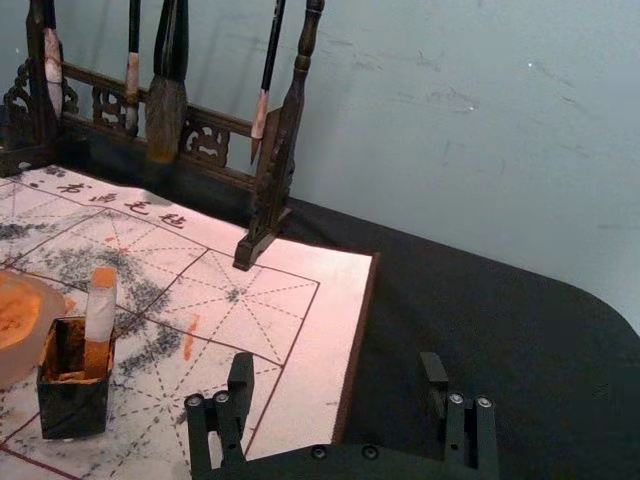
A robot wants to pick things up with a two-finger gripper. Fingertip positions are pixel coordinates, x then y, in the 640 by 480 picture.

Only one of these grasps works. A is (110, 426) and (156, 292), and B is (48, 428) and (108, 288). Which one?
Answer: B

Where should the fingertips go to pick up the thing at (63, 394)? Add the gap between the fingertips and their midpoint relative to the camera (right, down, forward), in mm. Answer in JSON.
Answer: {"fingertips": [[16, 352], [139, 345]], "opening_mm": 51, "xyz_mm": [-111, 51, 184]}

